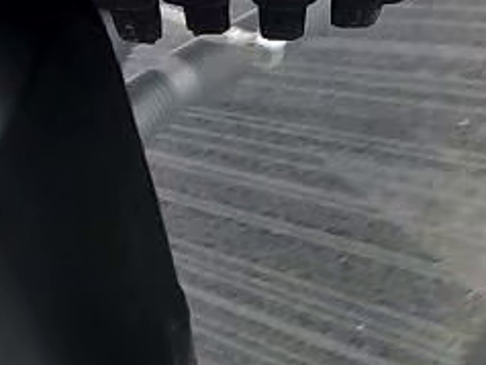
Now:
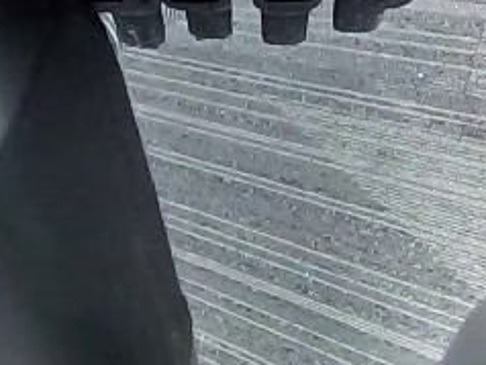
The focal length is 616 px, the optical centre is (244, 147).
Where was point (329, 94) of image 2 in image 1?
[373, 145]
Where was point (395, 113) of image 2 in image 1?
[441, 162]
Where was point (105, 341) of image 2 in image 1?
on the gripper
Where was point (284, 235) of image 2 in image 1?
[335, 287]
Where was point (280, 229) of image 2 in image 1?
[330, 280]
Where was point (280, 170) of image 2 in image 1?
[328, 220]
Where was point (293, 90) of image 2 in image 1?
[335, 141]
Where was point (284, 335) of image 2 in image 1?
out of view
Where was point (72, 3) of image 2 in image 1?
on the gripper
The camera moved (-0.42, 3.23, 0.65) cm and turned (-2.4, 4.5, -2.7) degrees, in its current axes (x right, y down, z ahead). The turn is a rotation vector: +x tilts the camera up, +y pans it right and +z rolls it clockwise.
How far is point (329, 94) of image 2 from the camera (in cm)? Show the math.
Same point in image 1: (373, 145)
Lens distortion: small
Without the rotation = (373, 145) rotated by (2.4, -4.5, 2.7) degrees = (324, 124)
Shift in y = 124 - 94 = 30 px
Pixels from centre = 124 - 147 = -23 px
Depth = (focal length * move down - pixels from centre * move ahead) / shift = (616 * 3.23 - (-23) * 0.65) / 30 = (1989.68 - (-14.95)) / 30 = 2004.63 / 30 = 66.8 cm
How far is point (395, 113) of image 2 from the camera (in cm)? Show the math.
Same point in image 1: (441, 162)
Lens distortion: small
Without the rotation = (441, 162) rotated by (2.4, -4.5, 2.7) degrees = (389, 144)
Shift in y = 144 - 113 = 31 px
Pixels from centre = 144 - 147 = -3 px
Depth = (focal length * move down - pixels from centre * move ahead) / shift = (616 * 3.23 - (-3) * 0.65) / 31 = (1989.68 - (-1.95)) / 31 = 1991.63 / 31 = 64.2 cm
